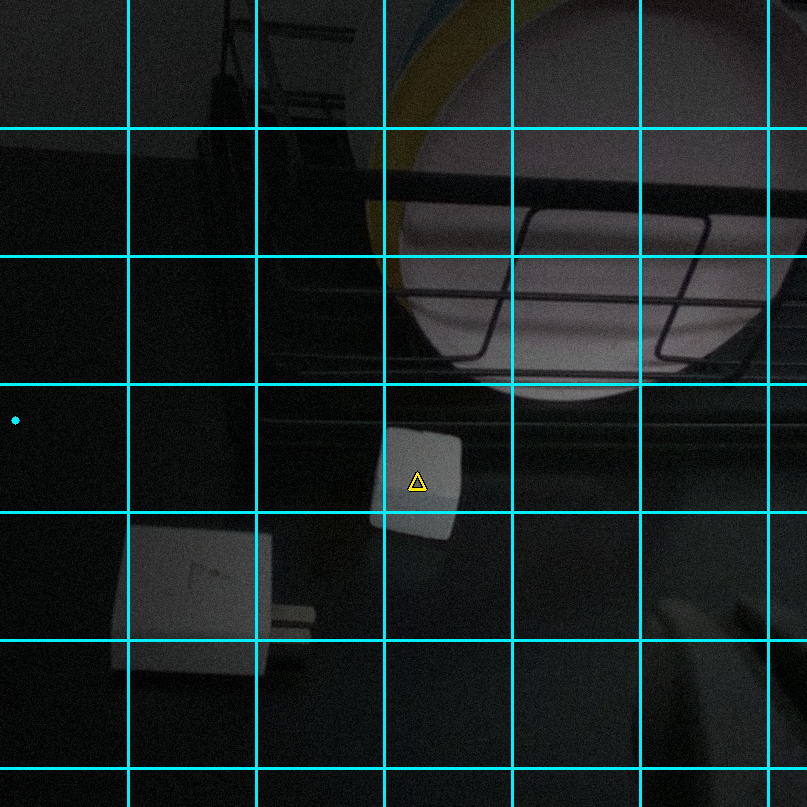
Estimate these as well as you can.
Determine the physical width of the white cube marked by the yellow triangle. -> 3.4 centimeters
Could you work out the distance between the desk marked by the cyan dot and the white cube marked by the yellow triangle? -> 17.9 centimeters
